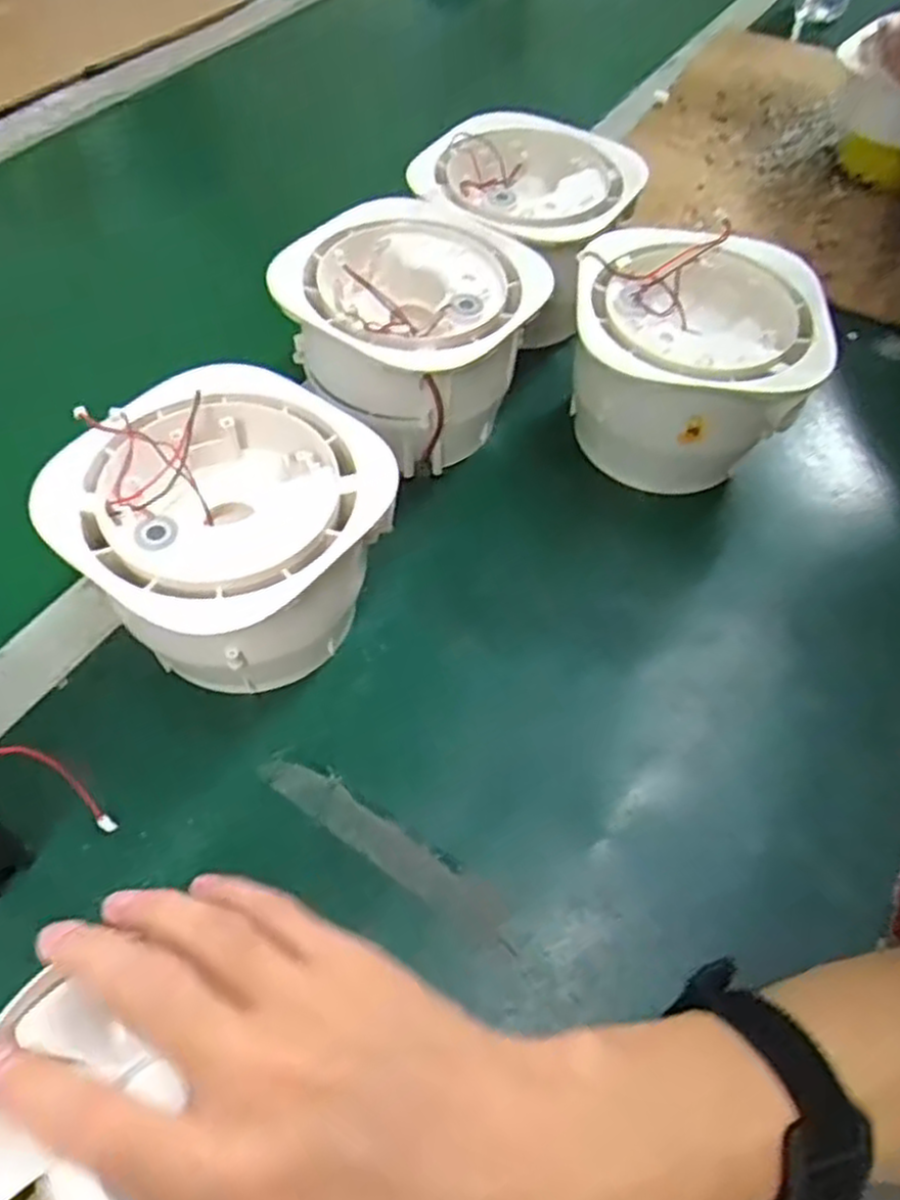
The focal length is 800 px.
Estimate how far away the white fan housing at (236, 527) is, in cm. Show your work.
Edge pixels: (108, 413), (341, 645)
Actual size ≈ 16.6 cm
Apparent size = √((341 - 108)² + (645 - 413)²) = 329 px
Distance from the camera = focal length × actual size / apparent size = 800 × 16.6 / 329 = 40.4 cm
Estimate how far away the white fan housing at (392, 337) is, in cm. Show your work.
Edge pixels: (281, 250), (484, 444)
Actual size ≈ 17.5 cm
Apparent size = √((484 - 281)² + (444 - 250)²) = 281 px
Distance from the camera = focal length × actual size / apparent size = 800 × 17.5 / 281 = 49.8 cm
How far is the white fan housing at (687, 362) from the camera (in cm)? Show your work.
Edge pixels: (685, 229), (685, 495)
Actual size ≈ 16.7 cm
Apparent size = 495 - 229 = 266 px
Distance from the camera = focal length × actual size / apparent size = 800 × 16.7 / 266 = 50.2 cm
